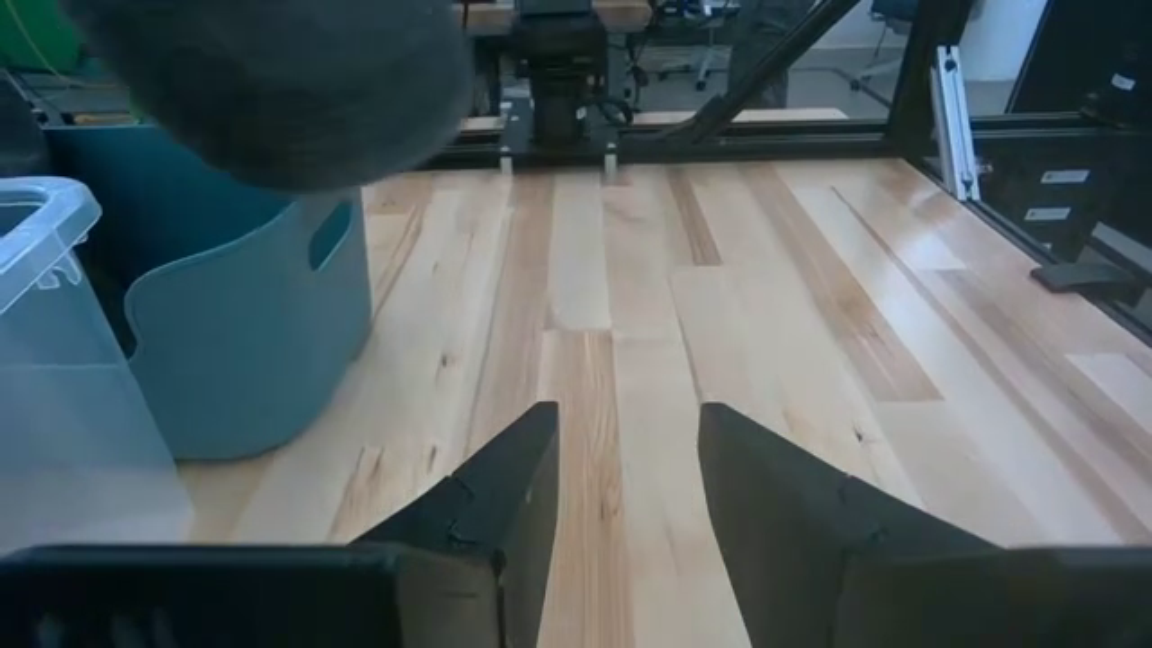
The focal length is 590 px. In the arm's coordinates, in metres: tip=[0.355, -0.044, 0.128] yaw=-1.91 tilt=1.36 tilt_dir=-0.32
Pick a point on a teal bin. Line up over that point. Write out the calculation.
Teal bin: pixel (225, 261)
Spot straight below the gripper: below the image
Offset right in the image ~ -0.152 m
Offset up in the image ~ 0.125 m
Image right, in the arm's axes = (cos(yaw), sin(yaw)) = (cos(-1.91), sin(-1.91)) = (-0.333, -0.943)
Image up, in the arm's axes = (-sin(yaw), cos(yaw)) = (0.943, -0.333)
Move = offset right * image right + offset up * image up = -0.152 * (-0.333, -0.943) + 0.125 * (0.943, -0.333) = (0.168, 0.102) m
Target = tip + move = (0.355, -0.044) + (0.168, 0.102) = (0.523, 0.058) m
Length of the move = sqrt(0.168**2 + 0.102**2) = 0.197 m
Already lined up (within 0.02 m)? 0.197 >= 0.02, so no
